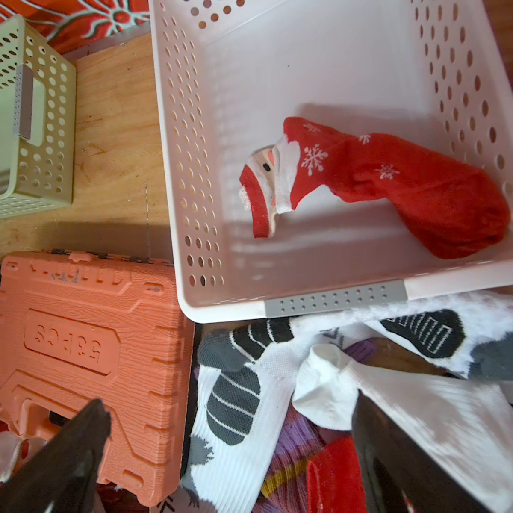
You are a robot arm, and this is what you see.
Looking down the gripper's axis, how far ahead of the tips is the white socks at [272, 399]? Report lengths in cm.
9.3 centimetres along the approach axis.
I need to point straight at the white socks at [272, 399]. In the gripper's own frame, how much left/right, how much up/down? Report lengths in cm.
Move 3.2 centimetres to the right and 11.4 centimetres down.
